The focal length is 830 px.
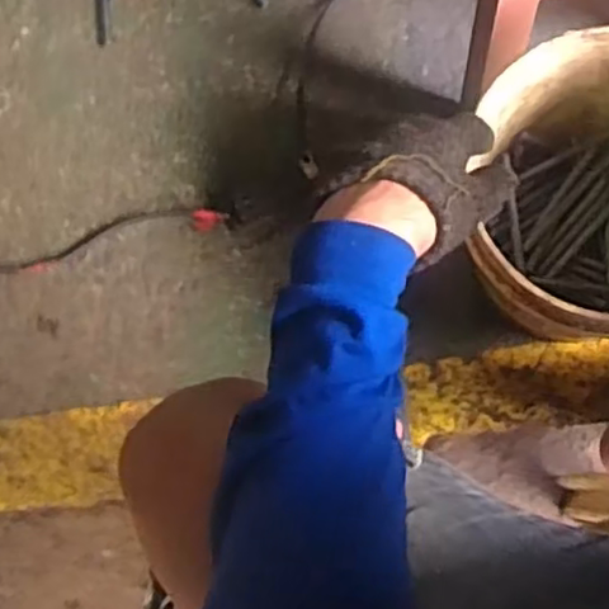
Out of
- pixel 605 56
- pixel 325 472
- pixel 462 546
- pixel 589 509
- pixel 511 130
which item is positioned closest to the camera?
pixel 325 472

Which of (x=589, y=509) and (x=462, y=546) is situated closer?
(x=462, y=546)

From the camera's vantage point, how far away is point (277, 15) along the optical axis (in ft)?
3.766

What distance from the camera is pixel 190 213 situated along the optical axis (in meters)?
1.141

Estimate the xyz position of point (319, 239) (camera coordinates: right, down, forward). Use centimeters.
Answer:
(0.8, -3.6, 44.8)

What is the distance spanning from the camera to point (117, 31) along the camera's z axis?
119.3cm

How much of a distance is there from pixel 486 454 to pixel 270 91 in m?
0.568

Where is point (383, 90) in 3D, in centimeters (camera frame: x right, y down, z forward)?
(10.9, -29.5, 111.6)

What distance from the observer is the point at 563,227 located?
0.960 m

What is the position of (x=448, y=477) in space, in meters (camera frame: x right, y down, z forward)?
(0.100, 0.116, 0.586)

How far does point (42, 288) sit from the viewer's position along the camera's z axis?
3.780ft

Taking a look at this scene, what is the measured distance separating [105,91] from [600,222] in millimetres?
699

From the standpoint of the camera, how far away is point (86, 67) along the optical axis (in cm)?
118.2

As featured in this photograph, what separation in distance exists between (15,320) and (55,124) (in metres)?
0.273

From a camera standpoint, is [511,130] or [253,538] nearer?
[253,538]

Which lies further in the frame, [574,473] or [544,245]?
[574,473]

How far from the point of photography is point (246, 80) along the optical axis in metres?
1.155

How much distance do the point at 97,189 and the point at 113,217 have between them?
4.5cm

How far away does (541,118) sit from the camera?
3.020 feet

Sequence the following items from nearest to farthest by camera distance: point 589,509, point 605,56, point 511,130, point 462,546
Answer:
point 462,546, point 605,56, point 511,130, point 589,509

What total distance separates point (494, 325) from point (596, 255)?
8.25 inches

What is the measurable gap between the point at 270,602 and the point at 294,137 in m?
0.796

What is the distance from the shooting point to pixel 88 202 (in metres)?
1.156
